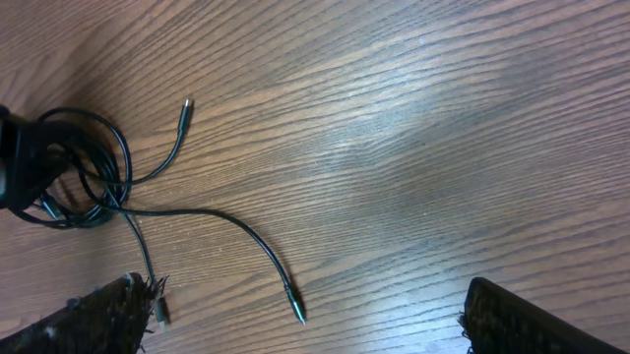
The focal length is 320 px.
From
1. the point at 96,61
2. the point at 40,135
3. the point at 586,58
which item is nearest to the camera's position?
the point at 586,58

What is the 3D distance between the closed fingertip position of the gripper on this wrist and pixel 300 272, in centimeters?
20.9

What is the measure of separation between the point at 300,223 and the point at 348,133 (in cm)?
9.2

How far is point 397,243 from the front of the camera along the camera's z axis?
0.267 metres

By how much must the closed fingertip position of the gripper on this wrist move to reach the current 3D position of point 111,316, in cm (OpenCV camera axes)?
(-4.7, -0.1, -2.0)

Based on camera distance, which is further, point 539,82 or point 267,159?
point 267,159

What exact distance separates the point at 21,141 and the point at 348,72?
10.11 inches

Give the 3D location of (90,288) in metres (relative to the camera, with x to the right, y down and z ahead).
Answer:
(-0.265, 0.135, 0.377)

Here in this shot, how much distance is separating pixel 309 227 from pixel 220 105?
0.138m

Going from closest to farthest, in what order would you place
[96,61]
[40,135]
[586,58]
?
[586,58]
[40,135]
[96,61]

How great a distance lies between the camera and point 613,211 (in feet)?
0.727

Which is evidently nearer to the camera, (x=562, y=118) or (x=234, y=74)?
(x=562, y=118)

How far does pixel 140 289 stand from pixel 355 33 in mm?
234

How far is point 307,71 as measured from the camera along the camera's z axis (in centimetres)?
26.8

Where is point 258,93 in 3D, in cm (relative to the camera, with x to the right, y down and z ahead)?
(-4.8, -7.2, 28.3)

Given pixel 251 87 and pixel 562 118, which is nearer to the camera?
pixel 562 118

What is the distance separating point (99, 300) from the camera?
0.073m

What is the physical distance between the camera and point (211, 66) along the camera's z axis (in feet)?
0.958

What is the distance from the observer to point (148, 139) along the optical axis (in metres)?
0.323

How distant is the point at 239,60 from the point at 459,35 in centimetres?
18.0

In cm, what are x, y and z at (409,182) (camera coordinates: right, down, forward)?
(7.9, 0.6, 25.8)

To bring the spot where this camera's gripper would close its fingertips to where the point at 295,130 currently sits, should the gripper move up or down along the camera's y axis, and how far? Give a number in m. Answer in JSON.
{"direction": "up", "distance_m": 0.074}

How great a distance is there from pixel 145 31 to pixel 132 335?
0.309 metres

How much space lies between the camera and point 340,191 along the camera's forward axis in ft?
0.901

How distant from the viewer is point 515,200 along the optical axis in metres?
0.238

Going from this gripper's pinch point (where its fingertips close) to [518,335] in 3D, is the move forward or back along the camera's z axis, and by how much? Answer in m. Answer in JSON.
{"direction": "back", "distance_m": 0.022}

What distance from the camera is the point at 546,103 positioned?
0.224 m
